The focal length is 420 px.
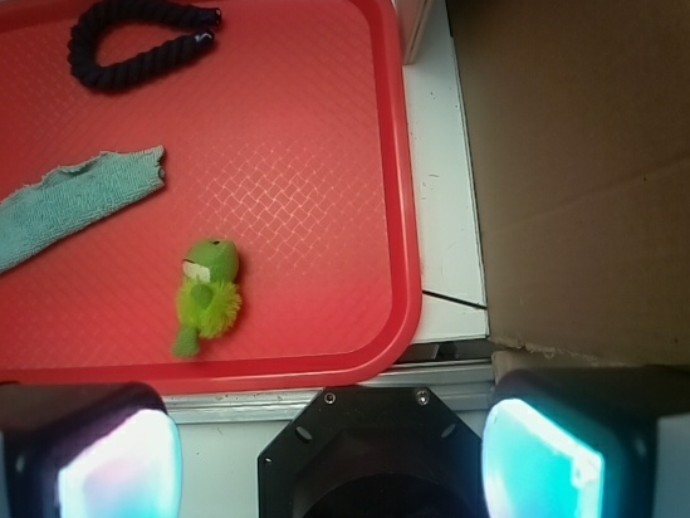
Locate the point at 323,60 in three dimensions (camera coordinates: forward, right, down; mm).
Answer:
(317, -16, -153)

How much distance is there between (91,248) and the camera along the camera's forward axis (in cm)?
29.3

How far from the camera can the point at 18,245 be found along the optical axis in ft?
0.937

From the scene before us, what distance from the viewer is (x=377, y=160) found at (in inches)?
12.37

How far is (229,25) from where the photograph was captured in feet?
1.029

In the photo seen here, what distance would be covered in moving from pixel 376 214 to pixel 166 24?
0.221m

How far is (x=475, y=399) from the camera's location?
0.998 feet

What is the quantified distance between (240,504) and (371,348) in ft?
0.493

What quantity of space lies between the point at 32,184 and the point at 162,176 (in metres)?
0.105

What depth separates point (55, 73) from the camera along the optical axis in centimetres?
30.1

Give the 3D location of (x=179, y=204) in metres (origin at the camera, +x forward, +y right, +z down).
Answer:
(0.300, -0.123, -0.041)

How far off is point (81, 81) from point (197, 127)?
0.325 feet

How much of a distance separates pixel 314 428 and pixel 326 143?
8.11 inches

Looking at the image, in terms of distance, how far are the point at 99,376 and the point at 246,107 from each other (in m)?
0.227

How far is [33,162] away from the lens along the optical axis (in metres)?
0.295

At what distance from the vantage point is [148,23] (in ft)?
1.013

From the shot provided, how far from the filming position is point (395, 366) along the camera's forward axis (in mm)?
304

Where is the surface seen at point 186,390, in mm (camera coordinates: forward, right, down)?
(282, -111, 92)
